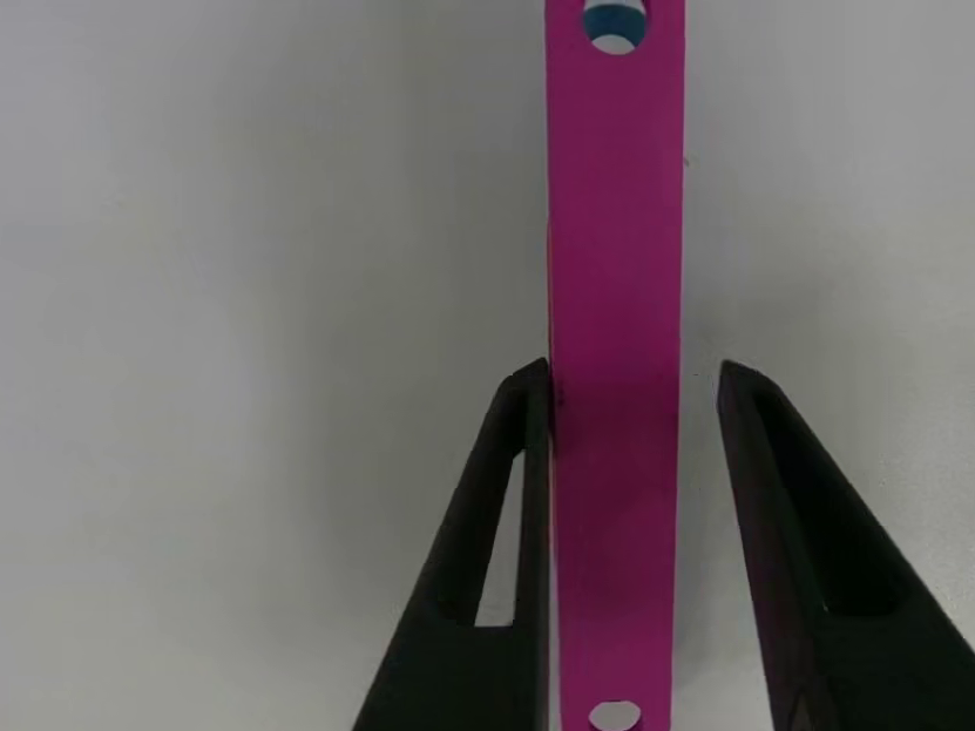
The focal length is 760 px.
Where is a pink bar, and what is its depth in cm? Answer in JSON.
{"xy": [611, 92], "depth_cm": 10.4}
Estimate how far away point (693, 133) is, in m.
0.14
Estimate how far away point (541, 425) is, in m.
0.11
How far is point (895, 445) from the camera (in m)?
0.14
